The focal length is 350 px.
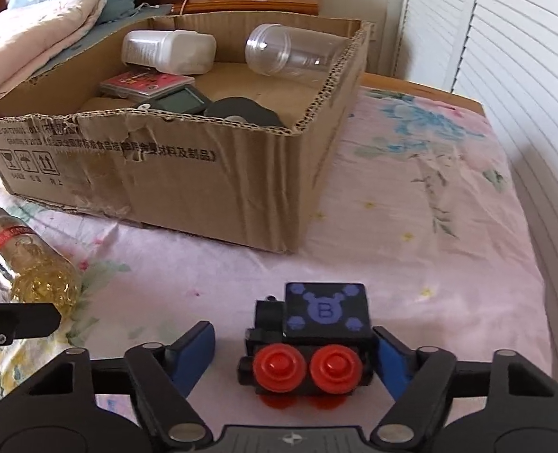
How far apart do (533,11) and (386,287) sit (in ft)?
1.52

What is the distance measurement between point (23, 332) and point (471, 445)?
168 mm

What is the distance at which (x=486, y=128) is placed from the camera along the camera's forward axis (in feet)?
0.98

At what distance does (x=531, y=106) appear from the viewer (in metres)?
0.36

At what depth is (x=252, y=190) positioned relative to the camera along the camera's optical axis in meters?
0.15

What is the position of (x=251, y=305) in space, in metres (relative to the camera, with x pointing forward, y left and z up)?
(0.172, 0.014, -0.039)

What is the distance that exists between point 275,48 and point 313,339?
0.885ft

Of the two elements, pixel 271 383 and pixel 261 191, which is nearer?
pixel 271 383

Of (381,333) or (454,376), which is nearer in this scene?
(454,376)

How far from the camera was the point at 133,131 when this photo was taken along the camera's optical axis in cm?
15.0

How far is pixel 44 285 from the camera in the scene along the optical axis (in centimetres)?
14.7

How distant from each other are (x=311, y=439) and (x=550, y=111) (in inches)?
17.91

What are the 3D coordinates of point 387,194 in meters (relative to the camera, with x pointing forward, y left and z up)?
(0.226, -0.071, 0.022)

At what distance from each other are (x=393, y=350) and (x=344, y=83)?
0.545ft

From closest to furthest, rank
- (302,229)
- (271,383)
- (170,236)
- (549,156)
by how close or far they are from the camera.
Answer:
(271,383)
(302,229)
(170,236)
(549,156)

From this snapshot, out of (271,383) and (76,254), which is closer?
(271,383)

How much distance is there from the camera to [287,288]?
0.13 m

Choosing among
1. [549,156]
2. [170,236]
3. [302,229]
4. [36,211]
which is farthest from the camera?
[549,156]

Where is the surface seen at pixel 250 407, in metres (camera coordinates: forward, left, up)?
(0.136, 0.013, -0.077)

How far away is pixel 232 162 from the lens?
147 millimetres

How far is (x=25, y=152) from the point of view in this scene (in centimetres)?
18.6

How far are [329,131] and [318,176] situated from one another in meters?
0.03

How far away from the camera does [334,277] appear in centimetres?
18.1
